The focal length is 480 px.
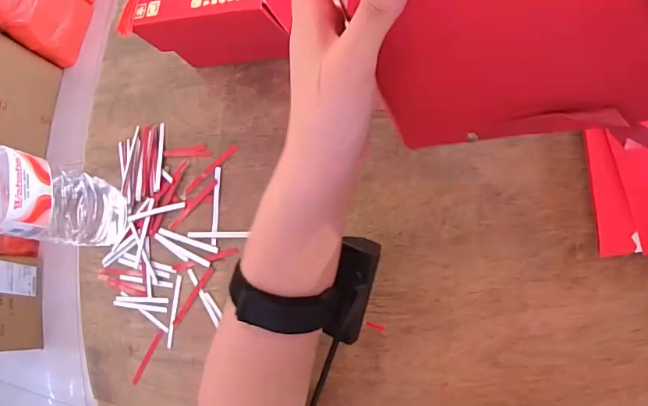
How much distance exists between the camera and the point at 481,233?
344 millimetres

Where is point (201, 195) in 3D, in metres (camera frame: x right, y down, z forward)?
(-0.110, -0.005, 0.420)

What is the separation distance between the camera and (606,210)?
306 mm

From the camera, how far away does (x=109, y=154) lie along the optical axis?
0.466 metres

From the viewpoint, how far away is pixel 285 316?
0.269 meters

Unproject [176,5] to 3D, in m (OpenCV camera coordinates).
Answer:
(-0.116, -0.141, 0.327)

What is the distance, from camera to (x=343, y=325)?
309mm

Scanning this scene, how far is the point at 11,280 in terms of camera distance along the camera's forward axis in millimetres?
1360

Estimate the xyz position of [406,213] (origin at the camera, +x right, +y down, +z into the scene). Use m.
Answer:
(0.063, 0.008, 0.364)

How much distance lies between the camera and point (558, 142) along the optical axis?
1.106 ft

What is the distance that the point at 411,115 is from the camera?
28.3cm

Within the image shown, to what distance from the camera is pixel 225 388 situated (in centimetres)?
29.6
